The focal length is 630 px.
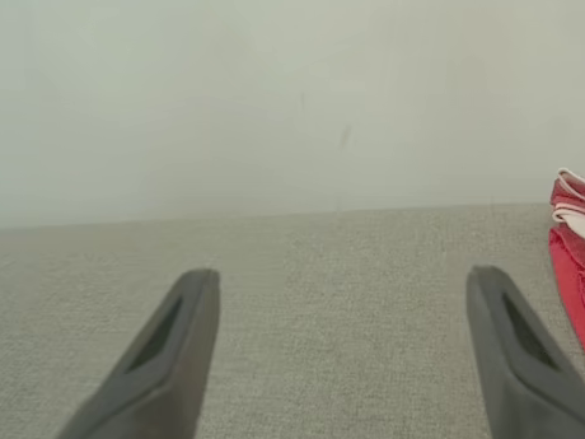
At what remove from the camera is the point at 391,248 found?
335mm

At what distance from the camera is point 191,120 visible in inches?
21.64

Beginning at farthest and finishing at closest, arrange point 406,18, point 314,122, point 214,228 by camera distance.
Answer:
point 314,122, point 406,18, point 214,228

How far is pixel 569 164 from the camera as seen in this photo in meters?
0.49

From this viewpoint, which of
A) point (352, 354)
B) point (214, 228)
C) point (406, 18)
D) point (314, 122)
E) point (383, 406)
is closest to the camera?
point (383, 406)

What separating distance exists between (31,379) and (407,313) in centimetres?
16.3

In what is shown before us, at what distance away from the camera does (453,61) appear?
1.557 feet

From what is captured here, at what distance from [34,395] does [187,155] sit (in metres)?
0.32

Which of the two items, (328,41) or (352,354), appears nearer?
(352,354)

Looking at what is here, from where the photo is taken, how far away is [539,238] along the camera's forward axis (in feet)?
1.06

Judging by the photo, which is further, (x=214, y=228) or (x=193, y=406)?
(x=214, y=228)

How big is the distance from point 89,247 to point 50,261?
0.02 meters

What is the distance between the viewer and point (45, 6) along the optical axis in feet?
1.75

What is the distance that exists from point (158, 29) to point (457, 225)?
0.30 meters

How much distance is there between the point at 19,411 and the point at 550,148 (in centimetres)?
40.9

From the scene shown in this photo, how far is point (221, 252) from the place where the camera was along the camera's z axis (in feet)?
1.19

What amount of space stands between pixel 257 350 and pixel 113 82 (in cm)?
35.5

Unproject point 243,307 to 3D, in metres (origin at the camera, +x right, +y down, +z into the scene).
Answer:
(-0.022, 0.041, 0.302)

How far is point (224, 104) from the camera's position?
53.6 centimetres

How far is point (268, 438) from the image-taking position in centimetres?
22.5

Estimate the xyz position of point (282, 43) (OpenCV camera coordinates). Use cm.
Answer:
(-0.6, -13.9, 50.0)

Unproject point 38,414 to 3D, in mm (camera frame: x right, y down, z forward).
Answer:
(-98, 76, 258)

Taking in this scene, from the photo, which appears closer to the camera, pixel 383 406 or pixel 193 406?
pixel 193 406
